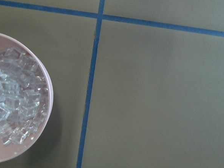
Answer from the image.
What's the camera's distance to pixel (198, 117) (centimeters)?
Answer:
36.8 centimeters.
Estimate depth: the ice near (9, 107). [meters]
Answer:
0.305 meters.
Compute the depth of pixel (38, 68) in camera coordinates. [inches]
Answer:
11.7 inches.
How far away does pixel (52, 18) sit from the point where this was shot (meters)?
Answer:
0.352 meters.
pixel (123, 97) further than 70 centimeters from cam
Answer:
No.
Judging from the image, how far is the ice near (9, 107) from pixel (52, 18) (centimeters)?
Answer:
18.8 centimeters.
